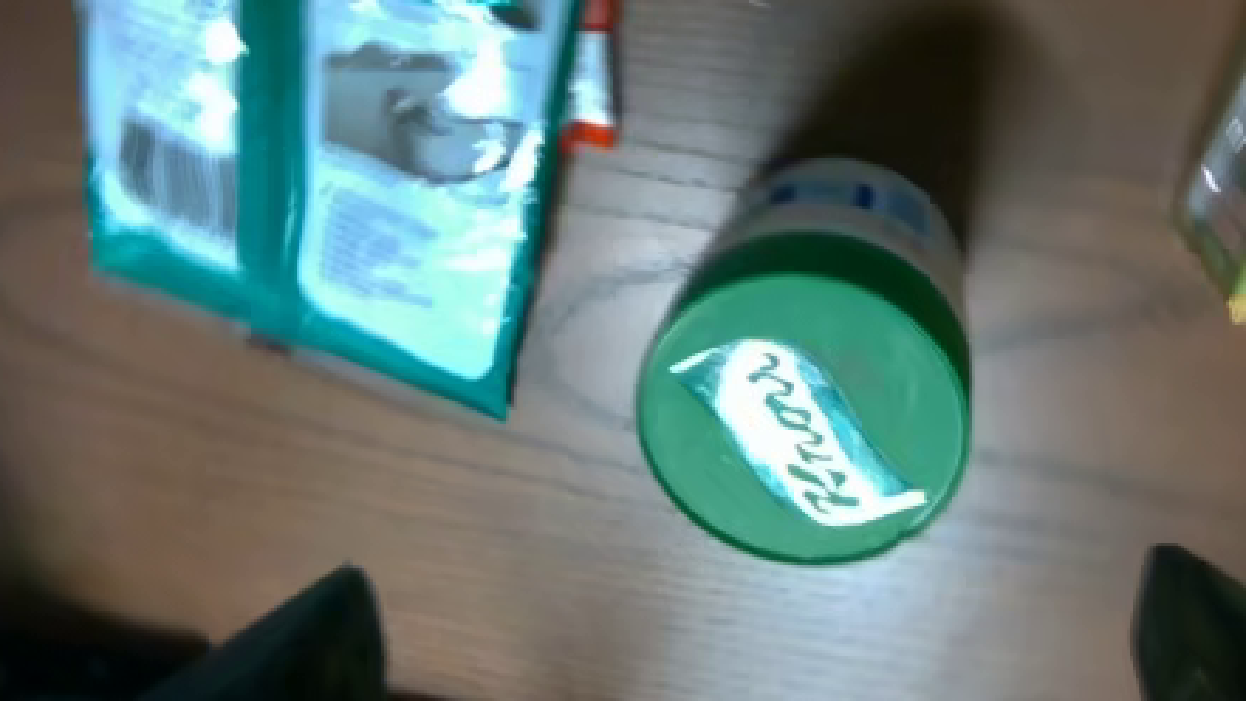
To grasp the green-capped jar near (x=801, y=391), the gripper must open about six centimetres.
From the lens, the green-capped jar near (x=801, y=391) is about seventeen centimetres away.
